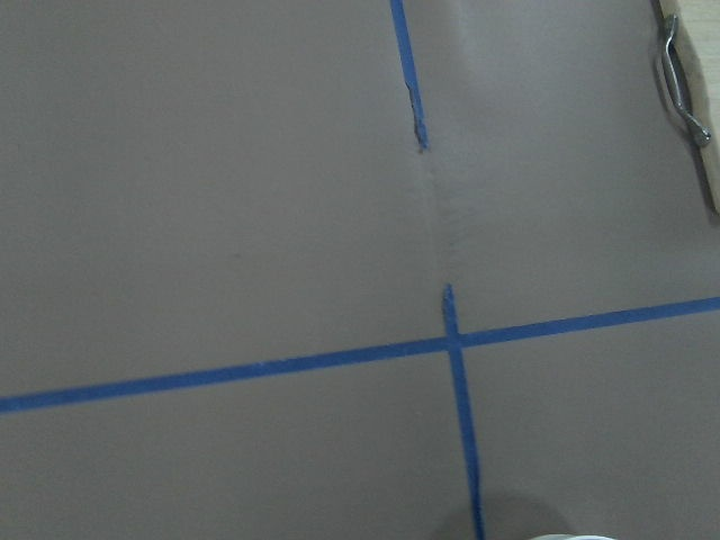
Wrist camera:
How far is the spot at pixel <120, 361> from me, looking through this camera? -> 316 millimeters
So how far away from us is the spot at pixel <708, 37> in this picture? -> 419 millimeters
When you look at this picture and think about how far things are from the camera, which would you say is nearer, the spot at pixel <369, 395> or the spot at pixel <619, 62>? -> the spot at pixel <369, 395>
distance camera the spot at pixel <3, 44> -> 332 millimeters
